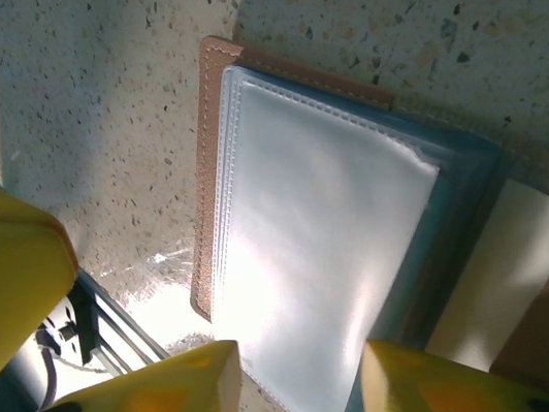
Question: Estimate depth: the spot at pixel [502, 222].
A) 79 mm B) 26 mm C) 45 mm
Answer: A

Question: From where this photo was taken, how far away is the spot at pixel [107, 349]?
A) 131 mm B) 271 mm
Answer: B

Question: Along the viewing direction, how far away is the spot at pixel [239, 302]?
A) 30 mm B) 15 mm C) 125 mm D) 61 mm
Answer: C

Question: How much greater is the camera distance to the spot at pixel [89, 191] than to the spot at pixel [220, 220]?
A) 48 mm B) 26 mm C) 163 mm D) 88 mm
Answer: D

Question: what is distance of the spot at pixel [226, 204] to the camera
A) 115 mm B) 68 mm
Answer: A

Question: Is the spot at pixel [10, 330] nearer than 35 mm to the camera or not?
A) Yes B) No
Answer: B

